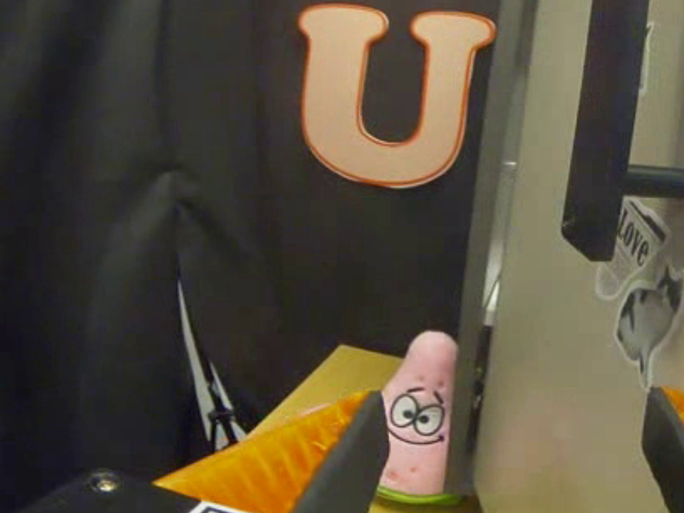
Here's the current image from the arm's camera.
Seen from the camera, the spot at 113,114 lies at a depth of 32.4 inches.
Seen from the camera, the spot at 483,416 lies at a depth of 16.4 inches.
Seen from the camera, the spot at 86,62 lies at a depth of 29.6 inches.
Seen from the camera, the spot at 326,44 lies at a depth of 32.7 inches.
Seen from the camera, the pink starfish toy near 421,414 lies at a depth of 21.0 inches.
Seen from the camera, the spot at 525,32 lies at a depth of 12.8 inches.
